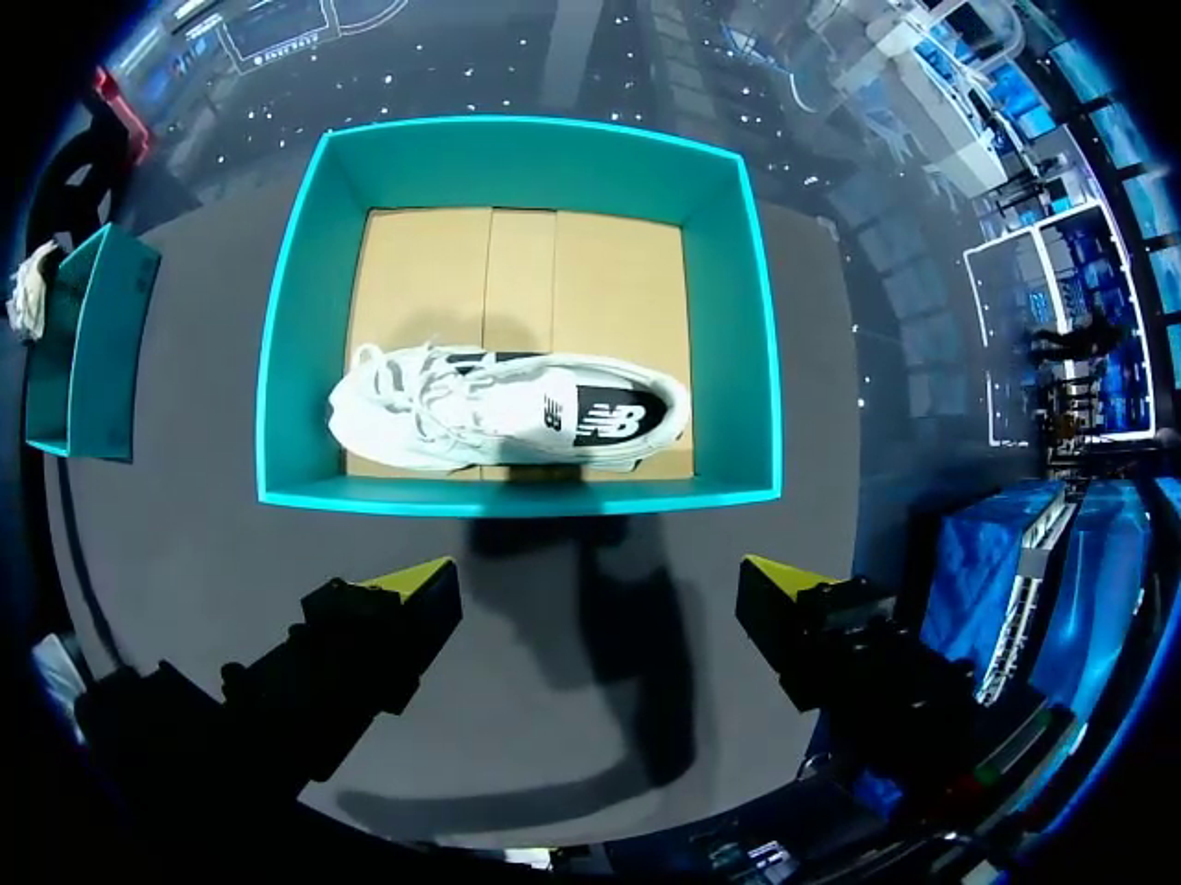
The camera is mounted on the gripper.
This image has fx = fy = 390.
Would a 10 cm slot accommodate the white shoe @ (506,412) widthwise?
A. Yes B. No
A.
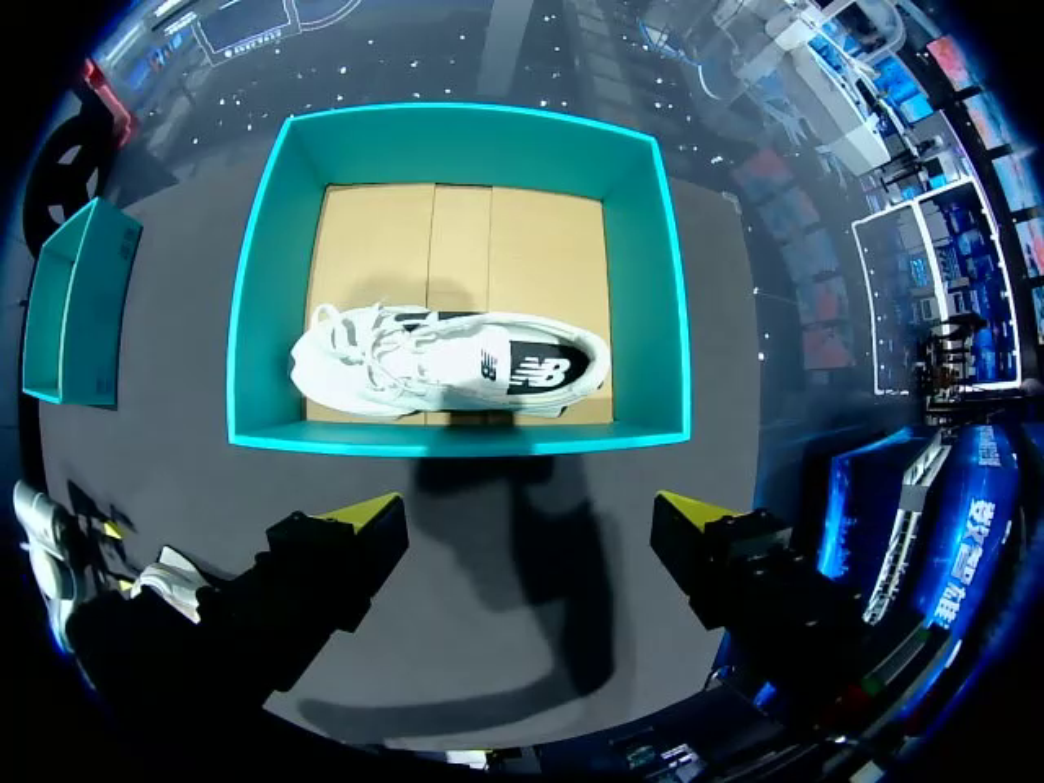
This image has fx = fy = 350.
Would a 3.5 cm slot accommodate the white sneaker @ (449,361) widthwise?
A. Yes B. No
B.
